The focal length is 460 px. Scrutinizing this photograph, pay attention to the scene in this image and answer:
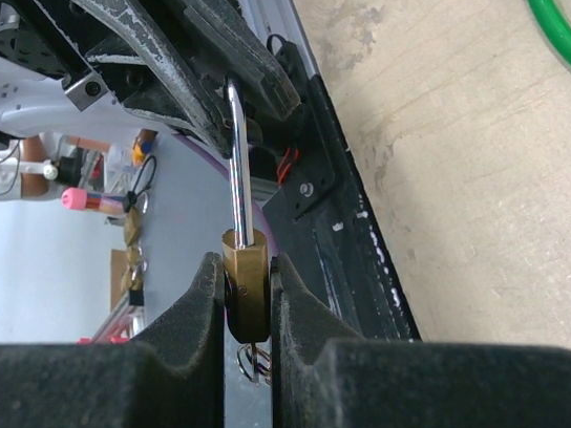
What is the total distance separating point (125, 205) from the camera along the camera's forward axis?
89.3 cm

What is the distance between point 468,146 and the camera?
312 millimetres

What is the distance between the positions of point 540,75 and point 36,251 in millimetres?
2891

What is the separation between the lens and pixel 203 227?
0.622 metres

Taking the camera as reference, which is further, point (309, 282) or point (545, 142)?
point (309, 282)

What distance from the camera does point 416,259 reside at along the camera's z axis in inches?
13.18

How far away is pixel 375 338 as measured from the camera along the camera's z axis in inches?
13.78

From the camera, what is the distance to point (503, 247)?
0.929 ft

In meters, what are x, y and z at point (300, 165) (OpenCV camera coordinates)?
(0.014, -0.048, 0.450)

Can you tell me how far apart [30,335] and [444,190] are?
8.639 ft

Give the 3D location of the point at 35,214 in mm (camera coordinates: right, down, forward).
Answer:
(-1570, 4, 2746)

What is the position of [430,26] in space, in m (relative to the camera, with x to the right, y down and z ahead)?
(0.110, -0.143, 0.354)

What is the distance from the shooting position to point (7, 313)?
237.2 cm

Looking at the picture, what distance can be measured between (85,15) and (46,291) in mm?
2783

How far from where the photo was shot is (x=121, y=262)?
9.500 feet

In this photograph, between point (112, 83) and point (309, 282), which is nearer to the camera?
point (112, 83)

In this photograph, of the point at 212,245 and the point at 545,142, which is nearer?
the point at 545,142

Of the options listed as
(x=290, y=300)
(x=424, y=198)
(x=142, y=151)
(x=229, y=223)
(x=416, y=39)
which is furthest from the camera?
(x=142, y=151)

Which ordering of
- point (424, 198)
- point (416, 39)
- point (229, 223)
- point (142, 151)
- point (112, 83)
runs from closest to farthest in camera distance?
point (112, 83) < point (424, 198) < point (416, 39) < point (229, 223) < point (142, 151)

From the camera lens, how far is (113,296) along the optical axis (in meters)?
2.750

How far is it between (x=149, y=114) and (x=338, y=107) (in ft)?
0.977

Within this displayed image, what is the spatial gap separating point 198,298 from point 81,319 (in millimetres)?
2799

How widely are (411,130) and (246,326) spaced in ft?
0.990
